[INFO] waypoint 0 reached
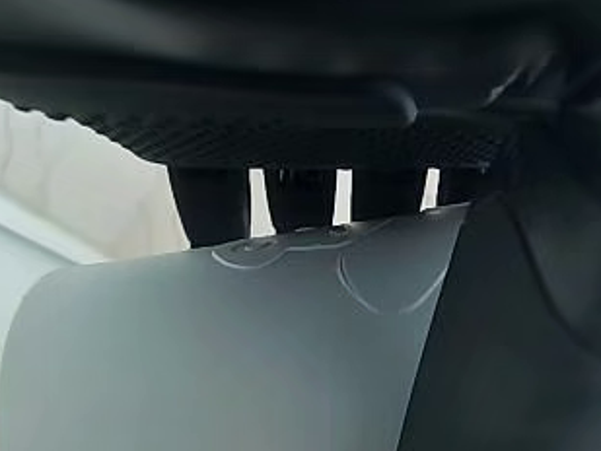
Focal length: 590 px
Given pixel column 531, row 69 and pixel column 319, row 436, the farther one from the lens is pixel column 319, row 436.
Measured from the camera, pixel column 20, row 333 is 10.9 centimetres away.
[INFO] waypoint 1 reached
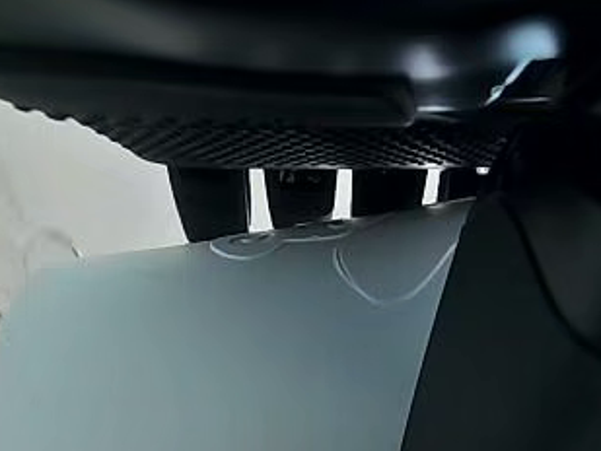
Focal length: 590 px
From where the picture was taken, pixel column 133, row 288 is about 9.8 centimetres away.
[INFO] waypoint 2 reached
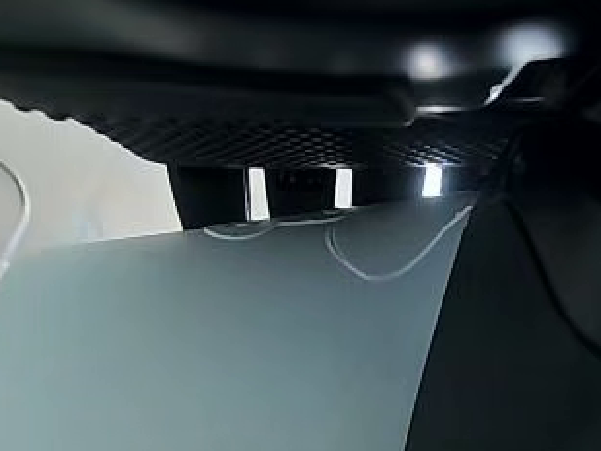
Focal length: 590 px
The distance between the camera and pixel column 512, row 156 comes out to 6.5 centimetres.
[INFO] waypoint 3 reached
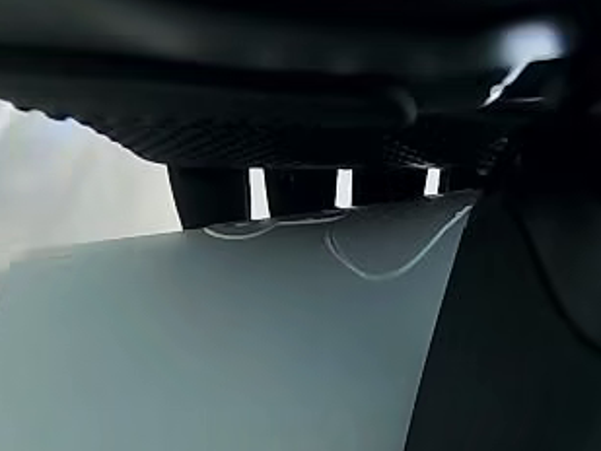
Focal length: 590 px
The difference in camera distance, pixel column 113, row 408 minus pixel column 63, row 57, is 3.0 centimetres.
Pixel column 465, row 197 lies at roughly 9.6 centimetres from the camera.
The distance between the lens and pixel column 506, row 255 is 6.6 centimetres.
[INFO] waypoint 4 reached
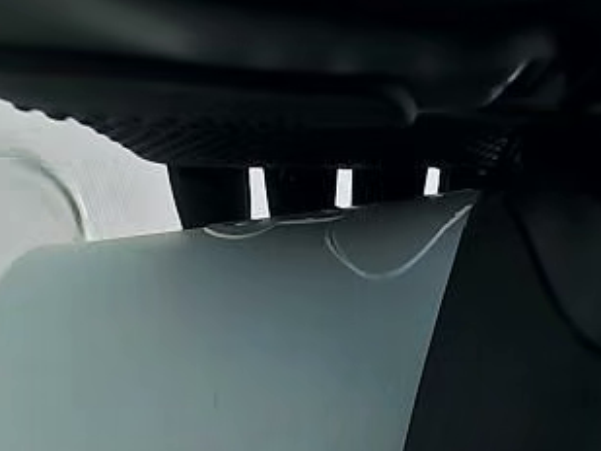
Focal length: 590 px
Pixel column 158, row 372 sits 8.6 centimetres from the camera.
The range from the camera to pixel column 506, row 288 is 6.1 centimetres.
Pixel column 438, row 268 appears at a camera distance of 8.2 centimetres.
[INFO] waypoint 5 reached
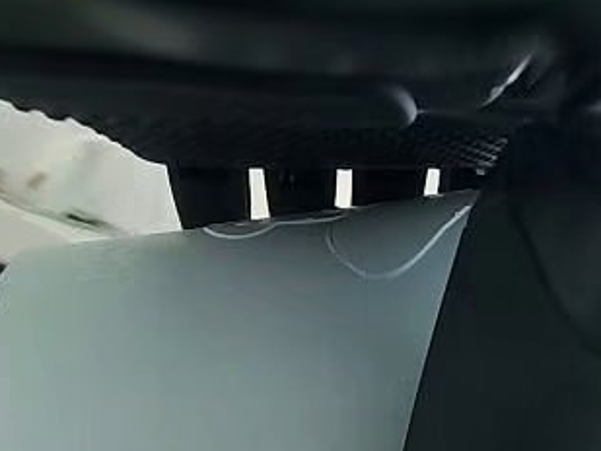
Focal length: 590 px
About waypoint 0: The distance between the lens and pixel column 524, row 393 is 6.6 centimetres.
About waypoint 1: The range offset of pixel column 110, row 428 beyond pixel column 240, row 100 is 2.4 centimetres.
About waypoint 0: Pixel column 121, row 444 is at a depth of 9.3 centimetres.
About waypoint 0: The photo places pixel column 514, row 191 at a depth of 6.5 centimetres.
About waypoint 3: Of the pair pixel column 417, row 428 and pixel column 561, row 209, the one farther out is pixel column 417, row 428.
